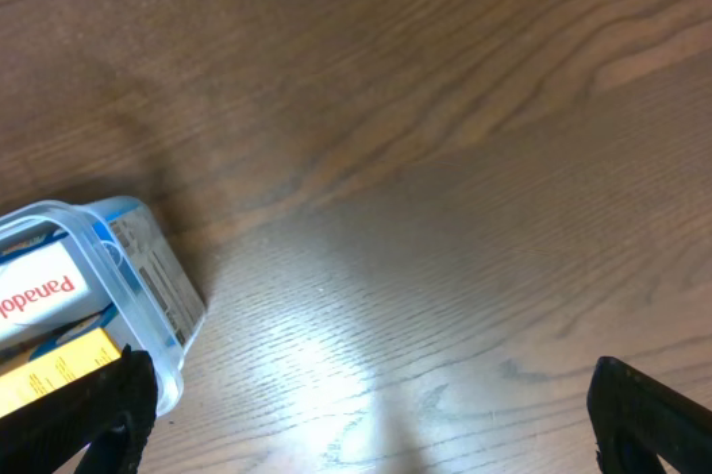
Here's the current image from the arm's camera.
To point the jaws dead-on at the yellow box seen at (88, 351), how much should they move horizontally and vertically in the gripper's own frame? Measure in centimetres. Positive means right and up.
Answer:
[-16.2, -9.5]
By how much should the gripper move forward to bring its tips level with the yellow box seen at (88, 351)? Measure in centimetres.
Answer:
12.3
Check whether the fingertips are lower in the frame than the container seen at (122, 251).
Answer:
yes
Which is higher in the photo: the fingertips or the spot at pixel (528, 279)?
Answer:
the spot at pixel (528, 279)
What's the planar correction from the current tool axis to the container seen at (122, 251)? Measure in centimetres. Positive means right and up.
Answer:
[-14.7, -4.7]
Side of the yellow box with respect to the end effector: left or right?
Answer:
left
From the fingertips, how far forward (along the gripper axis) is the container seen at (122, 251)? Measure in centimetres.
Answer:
15.3
